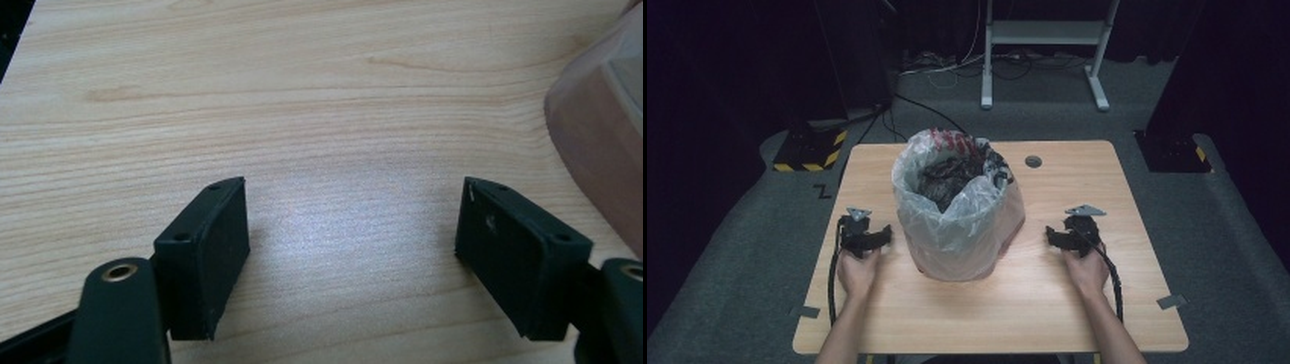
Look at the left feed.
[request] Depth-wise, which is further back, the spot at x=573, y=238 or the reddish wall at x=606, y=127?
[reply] reddish wall at x=606, y=127
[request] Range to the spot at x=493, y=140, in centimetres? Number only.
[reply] 12.6
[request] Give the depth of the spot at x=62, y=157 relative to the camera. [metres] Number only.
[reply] 0.121
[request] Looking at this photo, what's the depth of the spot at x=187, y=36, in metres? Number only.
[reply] 0.154
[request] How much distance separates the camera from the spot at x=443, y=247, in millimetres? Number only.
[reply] 106
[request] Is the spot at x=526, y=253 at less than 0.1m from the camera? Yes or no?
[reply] yes
